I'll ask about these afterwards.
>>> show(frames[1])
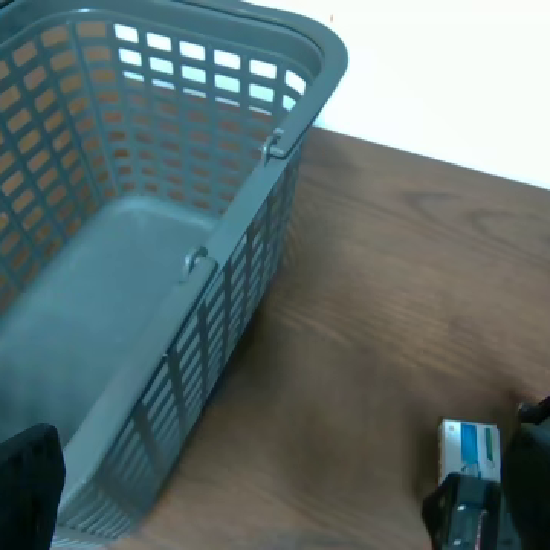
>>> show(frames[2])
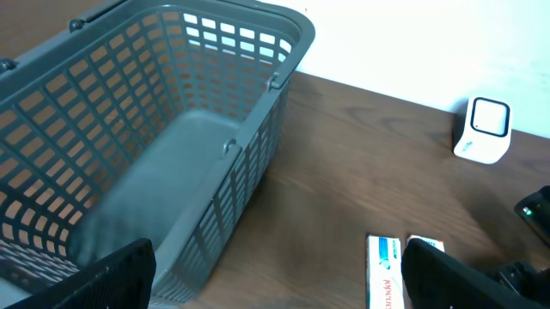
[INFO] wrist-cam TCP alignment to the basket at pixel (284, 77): 8 mm to the right and 13 mm up
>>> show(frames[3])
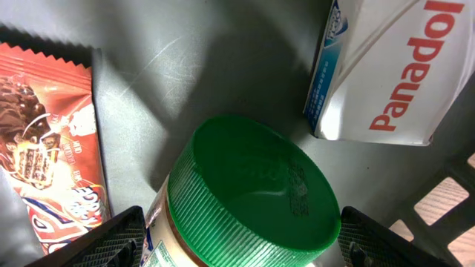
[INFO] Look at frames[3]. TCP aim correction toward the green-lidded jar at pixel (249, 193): 4 mm to the right and 21 mm up
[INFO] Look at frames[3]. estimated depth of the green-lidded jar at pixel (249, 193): 78 mm
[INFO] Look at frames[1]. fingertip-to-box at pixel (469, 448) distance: 411 mm
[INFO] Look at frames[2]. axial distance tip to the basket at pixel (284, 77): 244 mm
